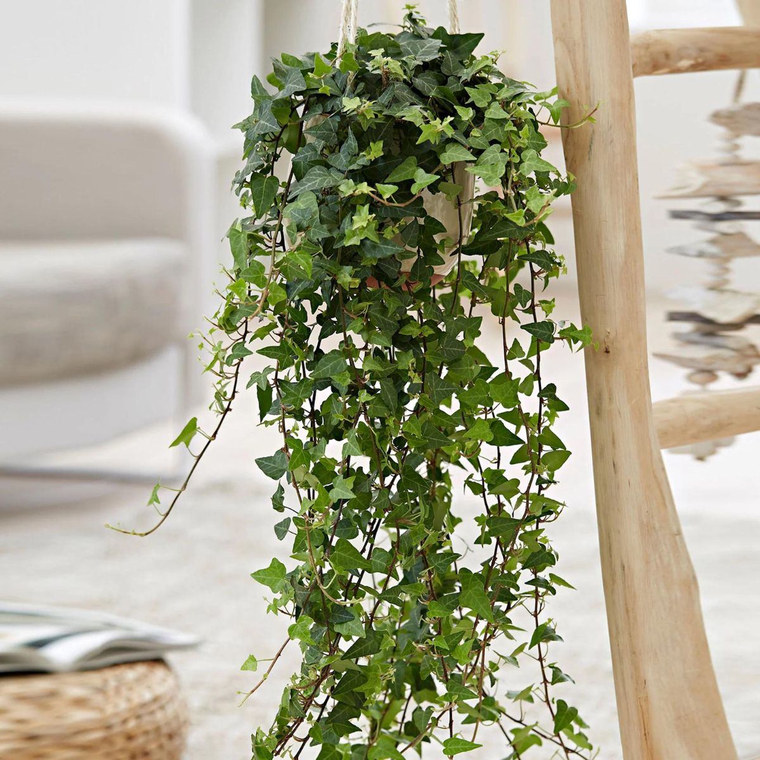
<question>What is the depth value of the green ivy leaf seen at x=474, y=595?
1. 0.89 m
2. 1.28 m</question>
<answer>2. 1.28 m</answer>
<question>Say how far the plant pot seen at x=448, y=220 is from the point at x=456, y=90.
1. 0.05 m
2. 0.03 m
3. 0.11 m
4. 0.01 m</question>
<answer>3. 0.11 m</answer>
<question>How far off is the green ivy leaf seen at x=474, y=595 from the point at x=386, y=372?
1. 0.20 m
2. 0.41 m</question>
<answer>1. 0.20 m</answer>
<question>Is the point at x=386, y=372 out past 0.53 m from the camera?
1. Yes
2. No</question>
<answer>1. Yes</answer>
<question>How far off is the plant pot from whoever took this picture?
1. 1.83 m
2. 1.28 m
3. 0.90 m
4. 0.63 m</question>
<answer>2. 1.28 m</answer>
<question>Find the distance between the point at x=598, y=180 and the point at x=740, y=171.
1. 0.27 m
2. 0.06 m
3. 0.13 m
4. 0.56 m</question>
<answer>1. 0.27 m</answer>
